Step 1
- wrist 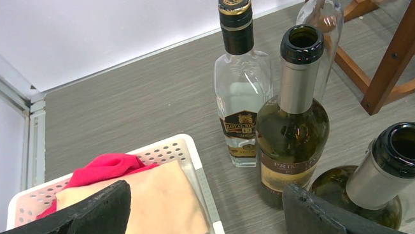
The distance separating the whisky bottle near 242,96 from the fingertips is 17 cm.
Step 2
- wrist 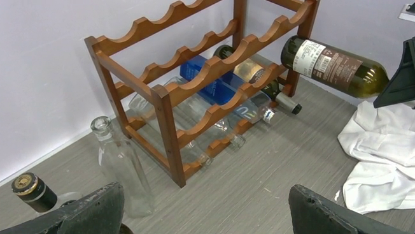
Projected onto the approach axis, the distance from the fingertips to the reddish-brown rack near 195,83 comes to 30 cm.
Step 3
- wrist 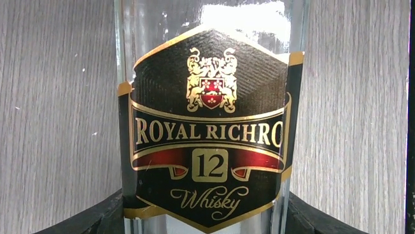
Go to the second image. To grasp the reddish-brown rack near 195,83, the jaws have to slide left.
